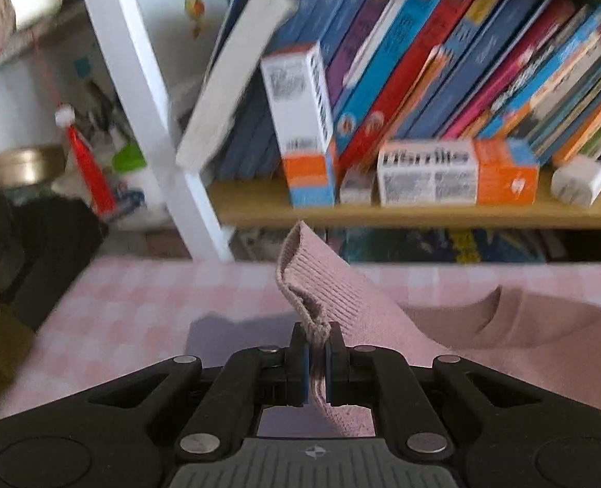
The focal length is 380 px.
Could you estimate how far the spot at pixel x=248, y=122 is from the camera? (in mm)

The camera is 380 millimeters from the spot at pixel x=248, y=122.

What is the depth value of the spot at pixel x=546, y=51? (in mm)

252 millimeters from the camera.

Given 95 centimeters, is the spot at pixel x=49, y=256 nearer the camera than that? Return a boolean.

true

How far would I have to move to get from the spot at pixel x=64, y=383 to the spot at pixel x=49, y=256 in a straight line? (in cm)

Just about 17.8 centimeters.

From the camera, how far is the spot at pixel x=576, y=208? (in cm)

Around 28.1 centimeters.

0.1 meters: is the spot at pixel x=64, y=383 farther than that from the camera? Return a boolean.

true

